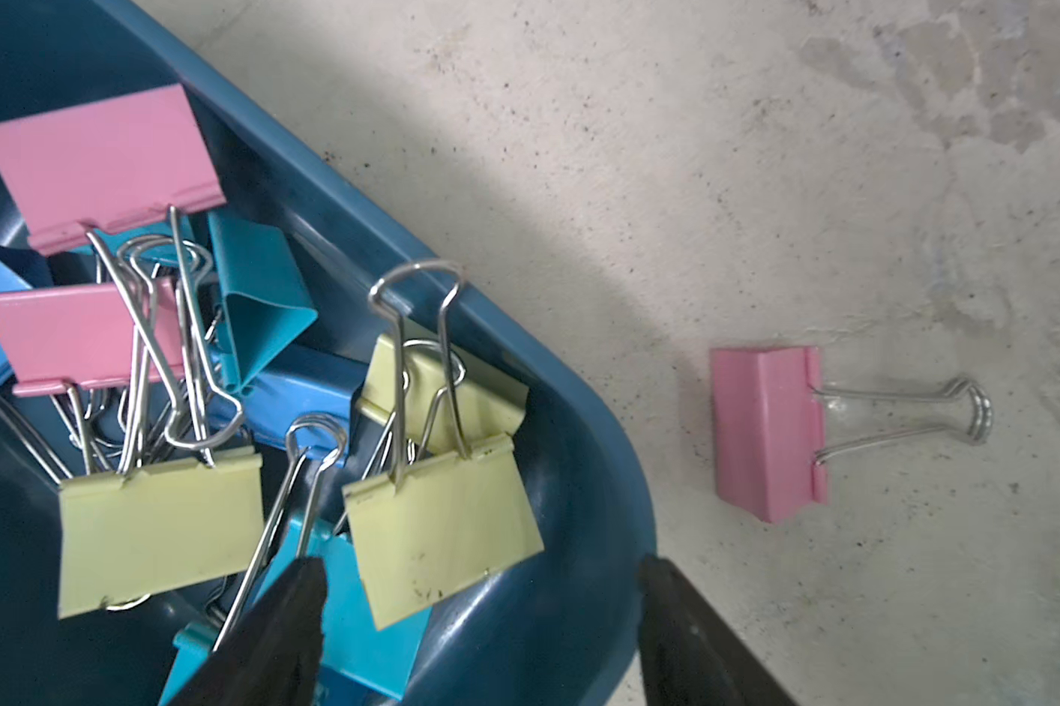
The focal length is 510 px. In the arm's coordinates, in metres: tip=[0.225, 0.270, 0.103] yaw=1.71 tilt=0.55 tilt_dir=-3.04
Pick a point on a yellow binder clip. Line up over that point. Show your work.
Yellow binder clip: pixel (441, 519)
Where the gripper would land: (479, 506)
Offset right in the image ≈ -0.012 m
Offset up in the image ≈ -0.003 m
Image right, in the arm's axes = (cos(yaw), sin(yaw)) = (cos(1.71), sin(1.71)) = (-0.139, 0.990)
Image up, in the arm's axes = (-sin(yaw), cos(yaw)) = (-0.990, -0.139)
Move = offset right × image right + offset up × image up = -0.012 × (-0.139, 0.990) + (-0.003) × (-0.990, -0.139) = (0.005, -0.011) m
Target = tip + move = (0.225, 0.270) + (0.005, -0.011) = (0.230, 0.259) m
Distance to move = √(0.005² + (-0.011)²) = 0.012 m
Lined up before moving (within 0.02 m)? 0.012 < 0.02, so yes
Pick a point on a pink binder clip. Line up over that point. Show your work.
Pink binder clip: pixel (771, 453)
Where the gripper would land: (479, 506)
Offset right in the image ≈ 0.094 m
Offset up in the image ≈ 0.012 m
Image right, in the arm's axes = (cos(yaw), sin(yaw)) = (cos(1.71), sin(1.71)) = (-0.139, 0.990)
Image up, in the arm's axes = (-sin(yaw), cos(yaw)) = (-0.990, -0.139)
Move = offset right × image right + offset up × image up = 0.094 × (-0.139, 0.990) + 0.012 × (-0.990, -0.139) = (-0.025, 0.091) m
Target = tip + move = (0.225, 0.270) + (-0.025, 0.091) = (0.200, 0.361) m
Distance to move = √((-0.025)² + 0.091²) = 0.094 m
Lined up before moving (within 0.02 m)? 0.094 ≥ 0.02, so no
